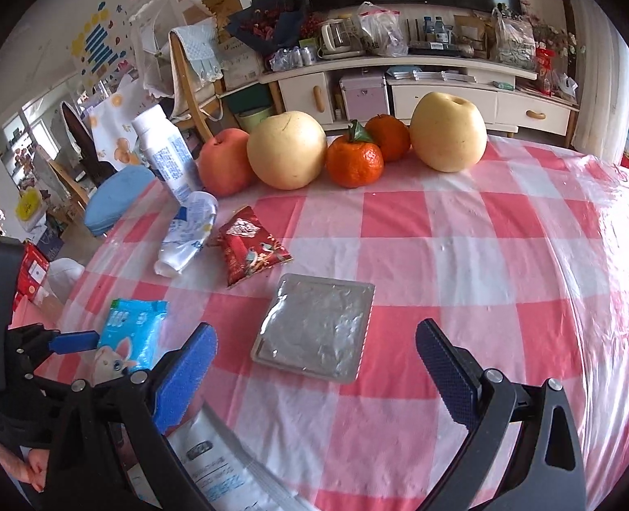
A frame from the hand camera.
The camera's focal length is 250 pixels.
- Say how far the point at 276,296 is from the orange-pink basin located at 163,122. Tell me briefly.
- I can't see the orange-pink basin here.
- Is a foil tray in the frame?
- Yes.
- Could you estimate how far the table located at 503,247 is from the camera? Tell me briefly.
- Approximately 15.0 centimeters.
